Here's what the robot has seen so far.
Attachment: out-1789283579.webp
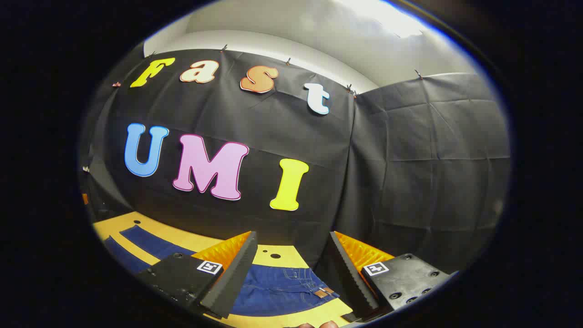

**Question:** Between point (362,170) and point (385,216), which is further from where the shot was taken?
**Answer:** Point (362,170).

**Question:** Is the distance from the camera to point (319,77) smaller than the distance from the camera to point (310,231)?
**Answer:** No.

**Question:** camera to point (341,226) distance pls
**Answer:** 802 mm.

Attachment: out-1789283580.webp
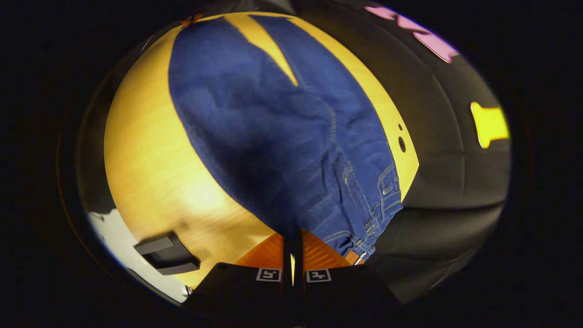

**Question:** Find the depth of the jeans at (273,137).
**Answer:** 149 mm.

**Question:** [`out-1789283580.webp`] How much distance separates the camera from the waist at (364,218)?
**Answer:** 191 mm.

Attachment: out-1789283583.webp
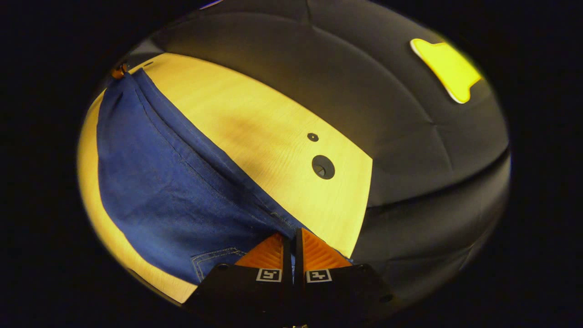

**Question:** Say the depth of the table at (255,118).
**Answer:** 250 mm.

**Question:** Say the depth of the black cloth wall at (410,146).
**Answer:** 240 mm.

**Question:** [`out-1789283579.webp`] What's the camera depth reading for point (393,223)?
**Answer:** 582 mm.

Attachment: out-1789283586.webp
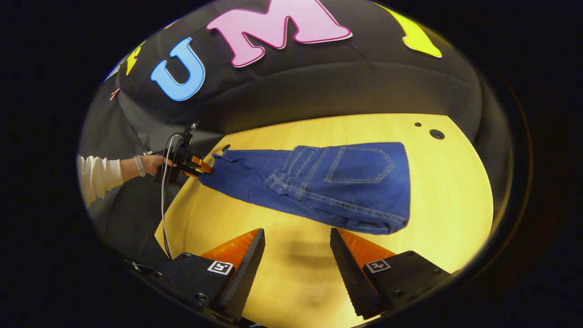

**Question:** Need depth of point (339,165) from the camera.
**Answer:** 280 mm.

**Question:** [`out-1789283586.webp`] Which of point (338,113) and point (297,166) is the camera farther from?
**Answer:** Point (338,113).

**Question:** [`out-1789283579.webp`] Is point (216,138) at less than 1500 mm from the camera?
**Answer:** Yes.

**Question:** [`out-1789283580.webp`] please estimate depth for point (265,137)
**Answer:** 146 mm.

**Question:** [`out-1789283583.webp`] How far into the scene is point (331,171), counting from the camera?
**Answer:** 266 mm.

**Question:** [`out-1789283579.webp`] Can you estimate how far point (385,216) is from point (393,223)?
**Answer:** 74 mm.

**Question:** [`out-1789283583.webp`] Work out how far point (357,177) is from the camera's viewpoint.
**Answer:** 290 mm.

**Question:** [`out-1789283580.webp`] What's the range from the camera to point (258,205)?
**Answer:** 133 mm.

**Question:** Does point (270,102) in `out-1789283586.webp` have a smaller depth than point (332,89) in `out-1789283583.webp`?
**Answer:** No.

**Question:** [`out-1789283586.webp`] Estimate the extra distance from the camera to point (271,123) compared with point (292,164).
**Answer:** 175 mm.

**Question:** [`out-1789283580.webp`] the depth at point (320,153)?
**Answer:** 173 mm.

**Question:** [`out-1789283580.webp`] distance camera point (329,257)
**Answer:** 79 mm.

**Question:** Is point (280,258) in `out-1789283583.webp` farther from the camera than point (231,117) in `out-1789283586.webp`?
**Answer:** No.

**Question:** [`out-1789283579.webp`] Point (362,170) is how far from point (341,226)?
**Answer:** 430 mm.

